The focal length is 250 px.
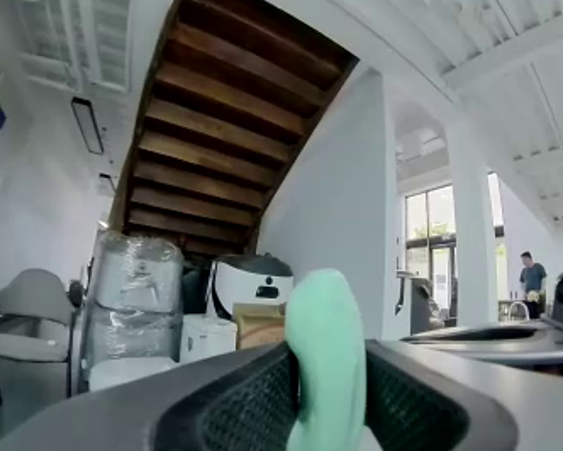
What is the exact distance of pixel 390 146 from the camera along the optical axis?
1451 millimetres

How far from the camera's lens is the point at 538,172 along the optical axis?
2.245m

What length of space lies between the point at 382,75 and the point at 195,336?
201.4 cm

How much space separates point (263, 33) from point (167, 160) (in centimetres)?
129.2

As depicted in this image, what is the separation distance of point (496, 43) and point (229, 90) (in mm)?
1996

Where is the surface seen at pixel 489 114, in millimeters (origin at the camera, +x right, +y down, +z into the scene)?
(1989, -1104, 1869)

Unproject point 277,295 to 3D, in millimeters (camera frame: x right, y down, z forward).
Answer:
(-34, 478, 1713)

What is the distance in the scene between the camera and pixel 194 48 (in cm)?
145.0

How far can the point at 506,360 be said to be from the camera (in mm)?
79

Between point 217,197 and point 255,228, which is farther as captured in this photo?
point 255,228

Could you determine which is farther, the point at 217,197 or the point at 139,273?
the point at 217,197

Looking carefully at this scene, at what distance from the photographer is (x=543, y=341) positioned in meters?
0.081

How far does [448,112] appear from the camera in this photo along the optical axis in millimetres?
1698

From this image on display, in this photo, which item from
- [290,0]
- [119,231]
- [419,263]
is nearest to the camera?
[290,0]

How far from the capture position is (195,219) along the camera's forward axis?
8.737 feet

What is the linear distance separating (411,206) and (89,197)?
5.884 meters

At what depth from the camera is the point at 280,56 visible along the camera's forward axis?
5.300ft
